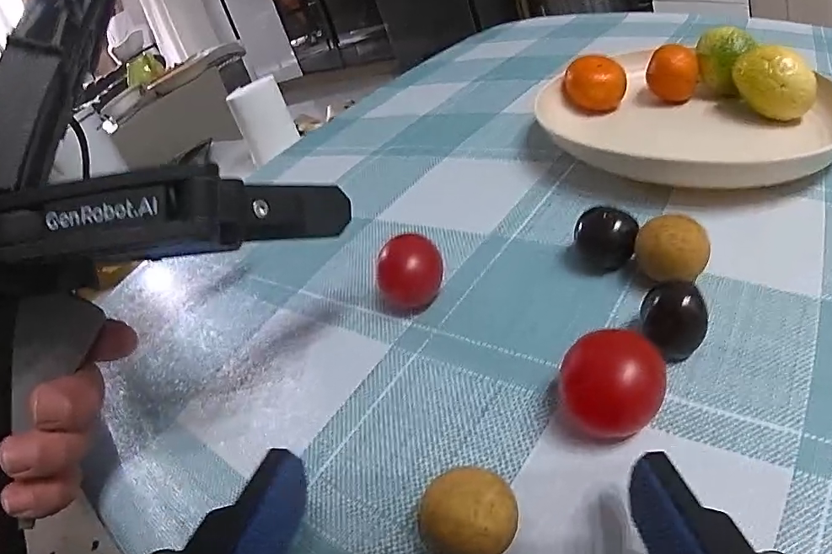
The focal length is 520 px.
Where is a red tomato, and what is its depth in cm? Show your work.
Pixel: (612, 375)
Endpoints: (612, 329), (612, 439)
Span in the image = 439 - 329 = 110 px
Physical span ~ 2.8 cm
Depth = focal length * physical span / span in the image = 520 * 2.8 / 110 = 13.2 cm
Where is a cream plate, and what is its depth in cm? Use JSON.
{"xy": [696, 143], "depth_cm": 23.6}
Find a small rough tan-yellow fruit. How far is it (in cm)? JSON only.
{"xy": [467, 508], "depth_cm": 11.0}
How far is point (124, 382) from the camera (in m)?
0.223
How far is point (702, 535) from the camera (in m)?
0.078
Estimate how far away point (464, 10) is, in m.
1.678
